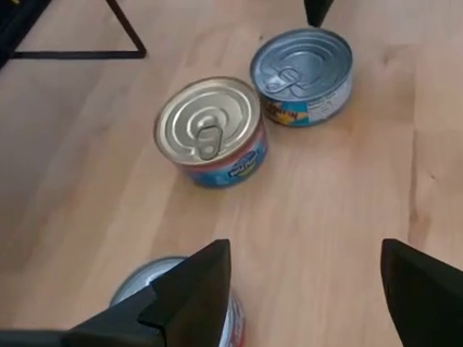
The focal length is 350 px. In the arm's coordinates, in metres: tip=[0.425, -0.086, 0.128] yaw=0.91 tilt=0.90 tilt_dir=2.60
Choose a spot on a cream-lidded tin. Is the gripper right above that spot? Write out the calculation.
Cream-lidded tin: pixel (210, 129)
Spot straight below the gripper: (319, 336)
Error right in the picture ~ -0.070 m
Error up in the picture ~ 0.145 m
Picture right, in the arm's axes = (cos(yaw), sin(yaw)) = (cos(0.91), sin(0.91)) = (0.614, 0.790)
Picture up, in the arm's axes = (-sin(yaw), cos(yaw)) = (-0.790, 0.614)
Move = error right * picture right + error up * picture up = -0.070 * (0.614, 0.790) + 0.145 * (-0.790, 0.614) = (-0.158, 0.034) m
Target = tip + move = (0.425, -0.086) + (-0.158, 0.034) = (0.267, -0.052) m
Length of the move = sqrt((-0.158)**2 + 0.034**2) = 0.162 m
Lined up (within 0.02 m)? 0.162 >= 0.02, so no
